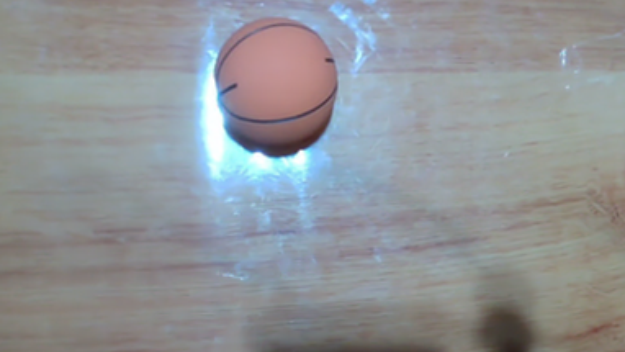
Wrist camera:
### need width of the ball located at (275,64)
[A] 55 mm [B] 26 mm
[A] 55 mm

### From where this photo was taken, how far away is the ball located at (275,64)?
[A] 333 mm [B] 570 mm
[A] 333 mm

